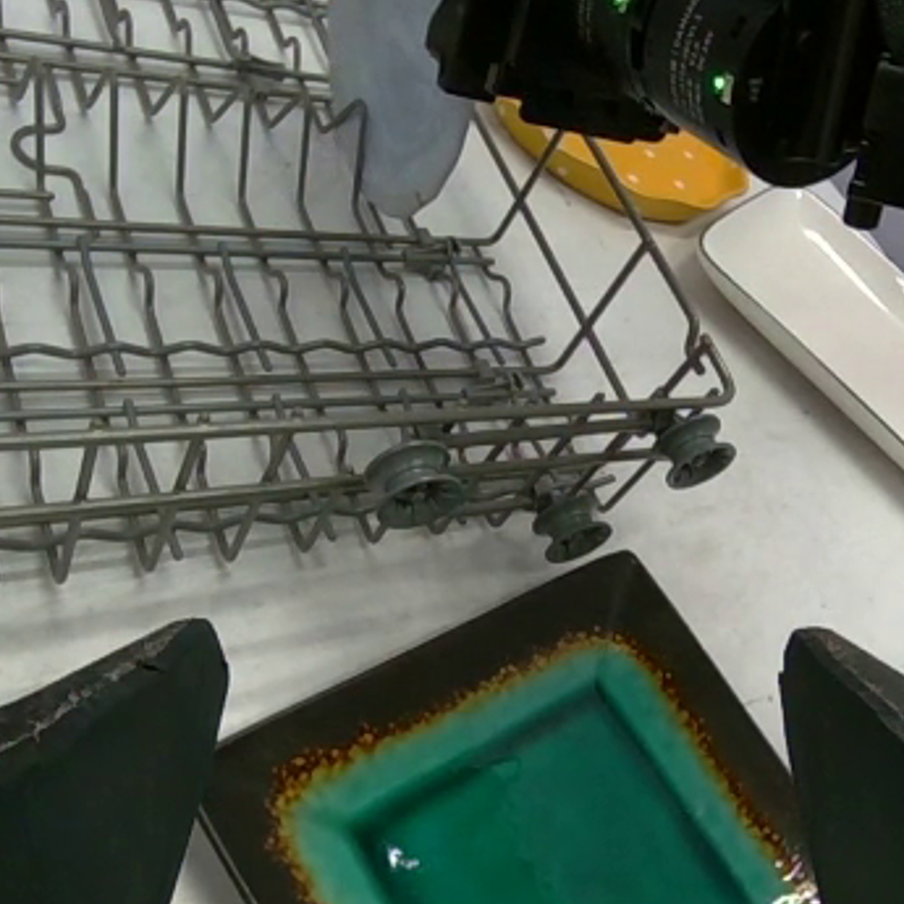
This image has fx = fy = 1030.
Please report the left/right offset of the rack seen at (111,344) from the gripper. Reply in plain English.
Seen from the wrist camera, the rack seen at (111,344) is offset from the fingertips by 0.158 metres left.
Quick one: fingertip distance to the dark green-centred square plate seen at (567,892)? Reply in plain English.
The distance separating the dark green-centred square plate seen at (567,892) from the fingertips is 0.234 metres.
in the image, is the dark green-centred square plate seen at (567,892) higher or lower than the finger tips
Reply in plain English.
In the image, the dark green-centred square plate seen at (567,892) appears lower than the finger tips.
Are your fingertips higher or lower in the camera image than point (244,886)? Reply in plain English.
The fingertips are higher in the camera image.
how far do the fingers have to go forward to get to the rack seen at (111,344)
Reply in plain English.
Along the gripper's pointing direction, the rack seen at (111,344) lies ahead of the fingertips by 0.222 metres.
